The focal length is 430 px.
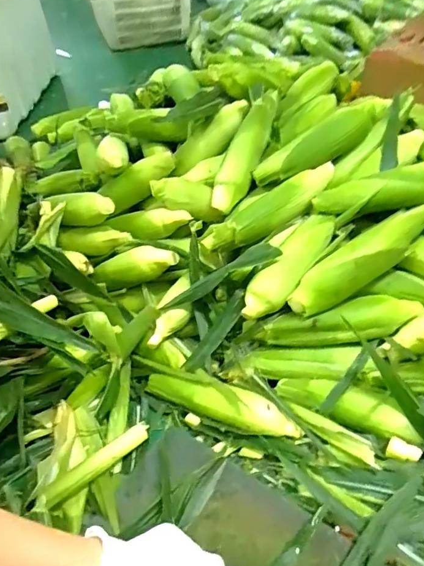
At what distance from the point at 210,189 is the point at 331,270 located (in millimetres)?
267

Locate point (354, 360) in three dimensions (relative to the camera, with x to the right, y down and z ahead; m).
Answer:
(0.195, 0.107, 0.587)

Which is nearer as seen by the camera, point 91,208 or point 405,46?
point 91,208

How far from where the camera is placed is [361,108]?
0.736 m

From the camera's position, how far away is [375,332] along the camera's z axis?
1.930 ft

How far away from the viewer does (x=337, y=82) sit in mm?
901

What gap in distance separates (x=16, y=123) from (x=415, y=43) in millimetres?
1187

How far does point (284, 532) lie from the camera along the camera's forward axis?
471 mm

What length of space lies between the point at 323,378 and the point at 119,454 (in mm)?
294

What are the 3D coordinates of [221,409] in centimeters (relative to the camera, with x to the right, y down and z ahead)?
(1.3, 17.3, 57.7)

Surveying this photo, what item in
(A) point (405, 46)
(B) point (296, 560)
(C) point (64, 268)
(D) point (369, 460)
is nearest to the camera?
(B) point (296, 560)

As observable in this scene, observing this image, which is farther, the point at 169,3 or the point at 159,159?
the point at 169,3

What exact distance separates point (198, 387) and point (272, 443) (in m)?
0.125

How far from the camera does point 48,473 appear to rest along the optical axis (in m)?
0.508

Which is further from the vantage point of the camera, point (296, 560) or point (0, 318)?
point (0, 318)

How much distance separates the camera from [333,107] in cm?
80.1

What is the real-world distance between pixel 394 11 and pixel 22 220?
59.04 inches

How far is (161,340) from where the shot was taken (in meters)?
0.640

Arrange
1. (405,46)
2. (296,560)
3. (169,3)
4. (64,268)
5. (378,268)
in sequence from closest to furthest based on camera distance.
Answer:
1. (296,560)
2. (378,268)
3. (64,268)
4. (405,46)
5. (169,3)

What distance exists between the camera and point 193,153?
81.3cm

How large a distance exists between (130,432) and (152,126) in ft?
1.789

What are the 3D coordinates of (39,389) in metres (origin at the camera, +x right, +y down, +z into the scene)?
(-0.253, 0.156, 0.612)

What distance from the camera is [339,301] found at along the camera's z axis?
0.584 metres
